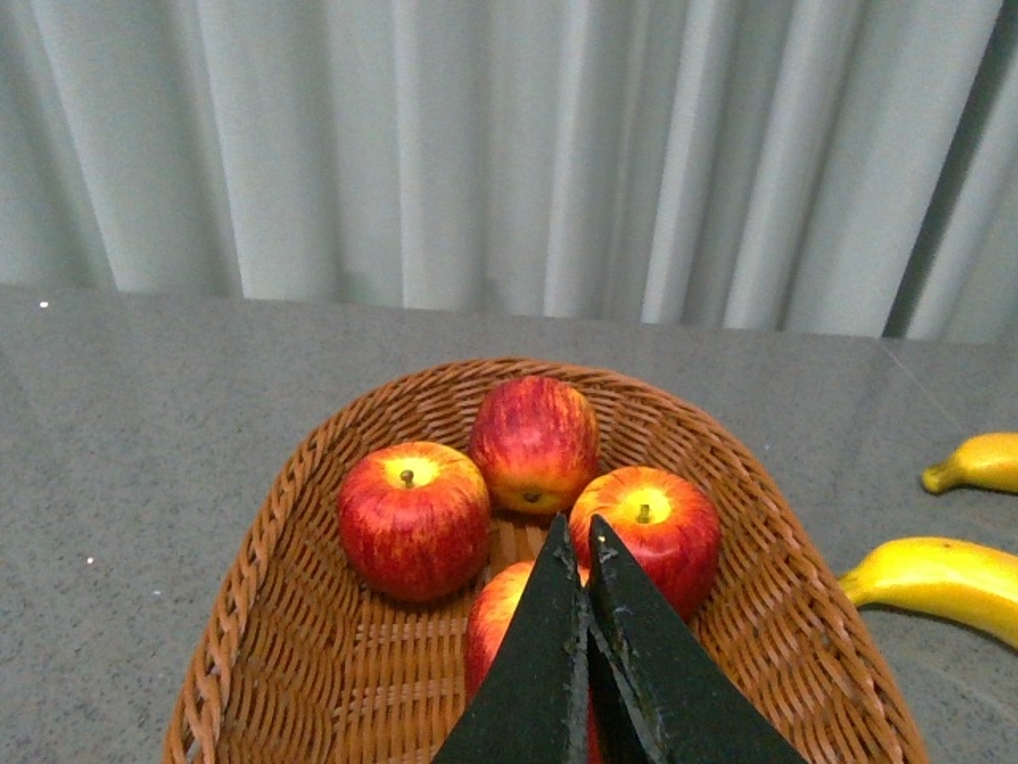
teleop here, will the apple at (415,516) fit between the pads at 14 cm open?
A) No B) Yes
B
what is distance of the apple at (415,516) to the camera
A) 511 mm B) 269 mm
B
